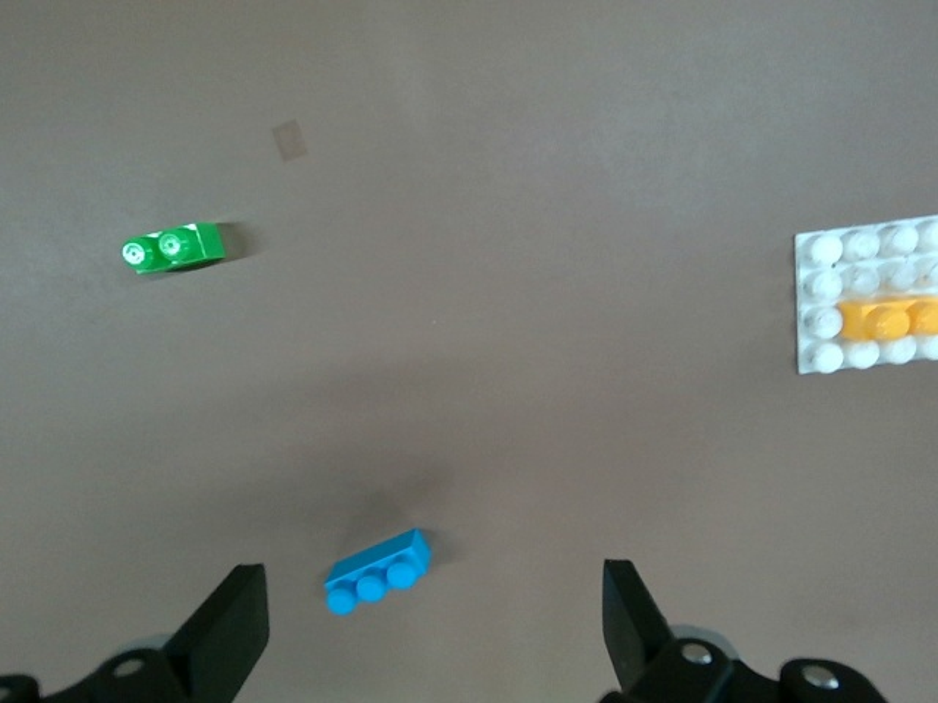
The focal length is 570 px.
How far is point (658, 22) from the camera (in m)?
0.465
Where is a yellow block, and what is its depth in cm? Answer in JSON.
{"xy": [890, 318], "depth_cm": 45.4}
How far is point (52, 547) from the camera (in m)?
0.578
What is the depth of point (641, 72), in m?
0.474
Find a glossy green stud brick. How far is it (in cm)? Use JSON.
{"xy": [191, 245], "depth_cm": 46.7}
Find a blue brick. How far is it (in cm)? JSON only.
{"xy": [396, 563], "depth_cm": 52.8}
